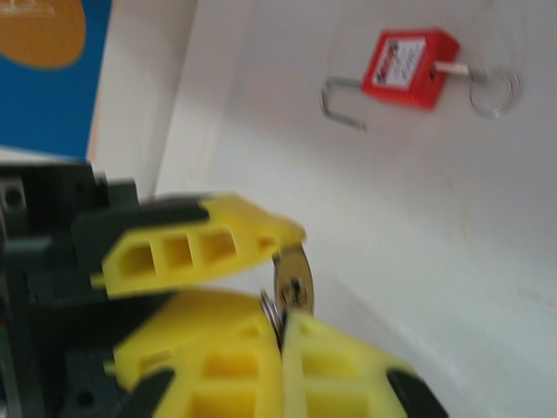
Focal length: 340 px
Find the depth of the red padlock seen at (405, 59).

19.5 centimeters

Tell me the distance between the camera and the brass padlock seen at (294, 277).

11.2 centimeters

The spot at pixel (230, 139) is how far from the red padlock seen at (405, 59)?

26.4 centimeters

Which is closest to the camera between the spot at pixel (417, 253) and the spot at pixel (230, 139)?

the spot at pixel (417, 253)

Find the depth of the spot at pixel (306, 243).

28.1 centimeters

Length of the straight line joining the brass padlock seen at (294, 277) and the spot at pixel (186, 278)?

3.4 centimeters

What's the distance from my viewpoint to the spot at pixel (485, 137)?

17.4 centimeters

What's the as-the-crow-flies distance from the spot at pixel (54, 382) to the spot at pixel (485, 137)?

20.9 centimeters

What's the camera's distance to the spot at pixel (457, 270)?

17.7 centimeters

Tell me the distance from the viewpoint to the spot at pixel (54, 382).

10.5 centimeters

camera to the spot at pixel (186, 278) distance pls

10.6 centimeters

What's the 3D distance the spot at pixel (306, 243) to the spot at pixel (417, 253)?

10.0 centimeters

